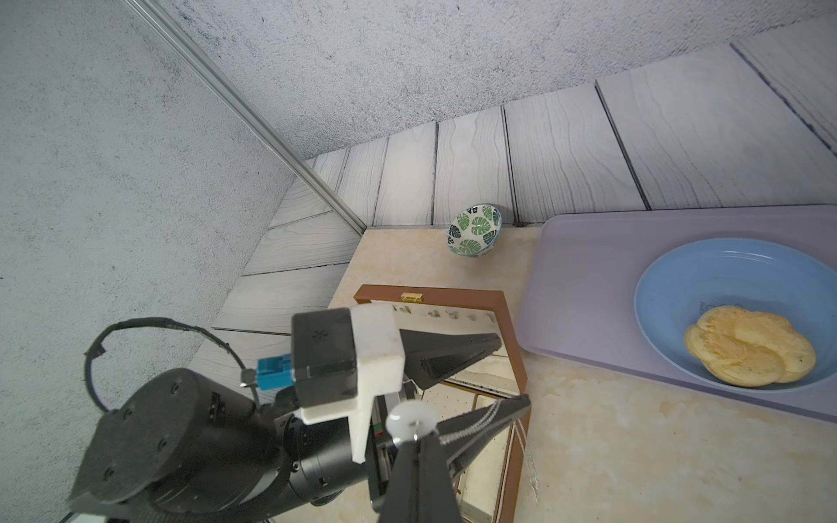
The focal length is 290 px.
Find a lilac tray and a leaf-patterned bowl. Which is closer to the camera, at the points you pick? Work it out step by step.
Lilac tray: pixel (594, 255), depth ~ 51.4 cm
Leaf-patterned bowl: pixel (478, 224), depth ~ 67.2 cm
Depths: 51.4 < 67.2
Answer: lilac tray
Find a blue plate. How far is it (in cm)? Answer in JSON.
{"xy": [754, 275], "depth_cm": 38.7}
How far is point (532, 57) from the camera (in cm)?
42.8
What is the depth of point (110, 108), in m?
0.539
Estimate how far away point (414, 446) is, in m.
0.088
